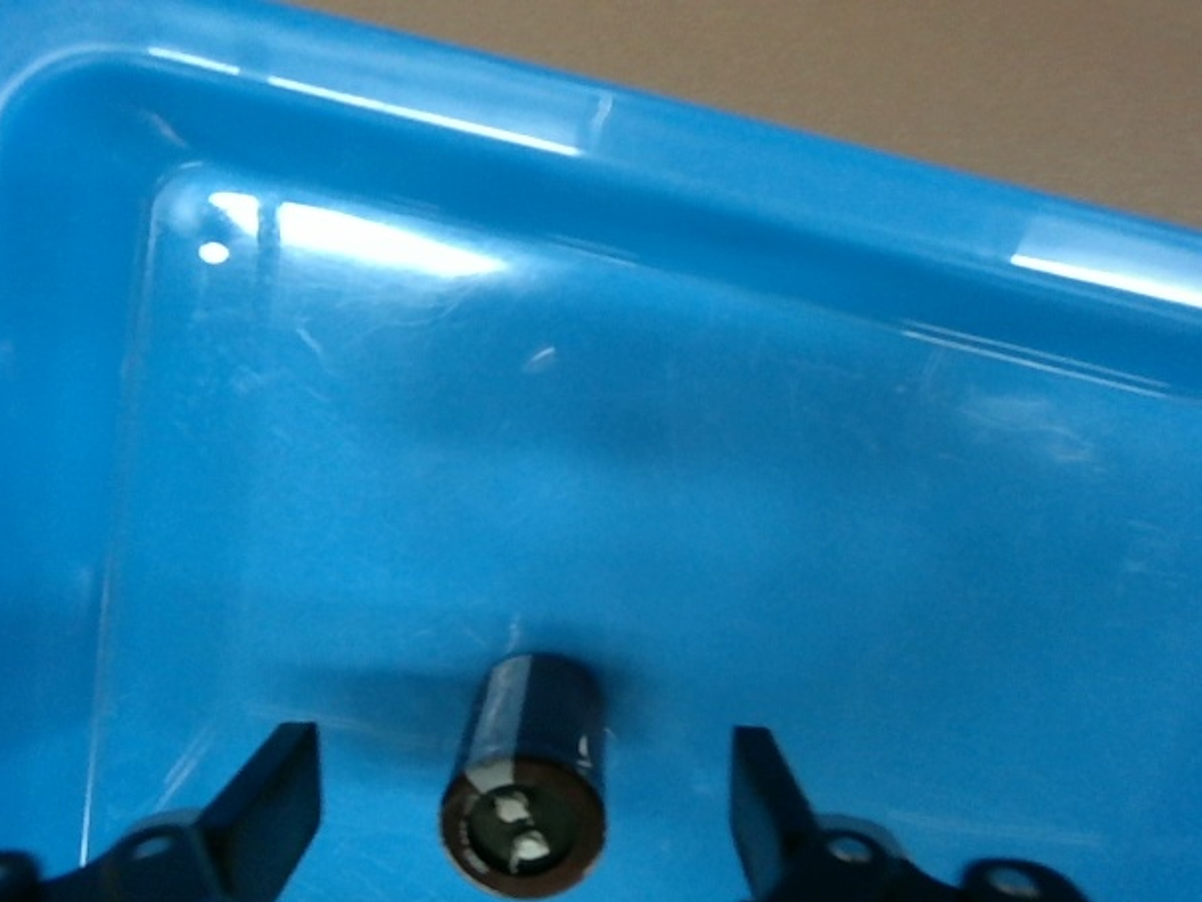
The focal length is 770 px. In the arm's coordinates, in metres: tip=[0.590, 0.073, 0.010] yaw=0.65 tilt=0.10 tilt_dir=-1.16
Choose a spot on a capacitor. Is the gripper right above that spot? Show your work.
Capacitor: pixel (527, 785)
Spot straight below the gripper: (524, 776)
Gap right in the image ≈ 0.003 m
Gap up in the image ≈ 0.014 m
Image right, in the arm's axes = (cos(yaw), sin(yaw)) = (cos(0.65), sin(0.65)) = (0.796, 0.605)
Image up, in the arm's axes = (-sin(yaw), cos(yaw)) = (-0.605, 0.796)
Move = gap right × image right + gap up × image up = 0.003 × (0.796, 0.605) + 0.014 × (-0.605, 0.796) = (-0.006, 0.013) m
Target = tip + move = (0.590, 0.073) + (-0.006, 0.013) = (0.584, 0.086) m
Distance to move = √((-0.006)² + 0.013²) = 0.014 m
Lined up (within 0.02 m)? 0.014 < 0.02, so yes
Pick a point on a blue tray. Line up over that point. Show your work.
Blue tray: pixel (587, 358)
Spot straight below the gripper: (524, 776)
Gap right in the image ≈ 0.015 m
Gap up in the image ≈ 0.087 m
Image right, in the arm's axes = (cos(yaw), sin(yaw)) = (cos(0.65), sin(0.65)) = (0.796, 0.605)
Image up, in the arm's axes = (-sin(yaw), cos(yaw)) = (-0.605, 0.796)
Move = gap right × image right + gap up × image up = 0.015 × (0.796, 0.605) + 0.087 × (-0.605, 0.796) = (-0.041, 0.078) m
Target = tip + move = (0.590, 0.073) + (-0.041, 0.078) = (0.549, 0.151) m
Distance to move = √((-0.041)² + 0.078²) = 0.088 m
Already lined up (within 0.02 m)? 0.088 ≥ 0.02, so no
